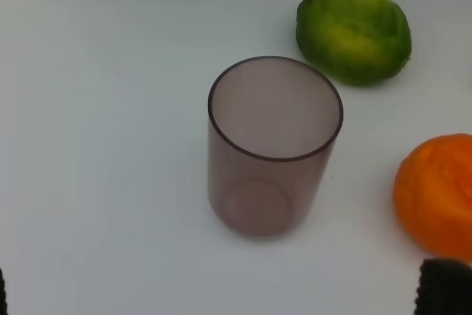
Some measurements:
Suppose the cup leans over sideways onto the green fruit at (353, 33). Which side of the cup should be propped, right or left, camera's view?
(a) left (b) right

b

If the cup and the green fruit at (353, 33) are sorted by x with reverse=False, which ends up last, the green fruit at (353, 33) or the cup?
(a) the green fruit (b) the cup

a

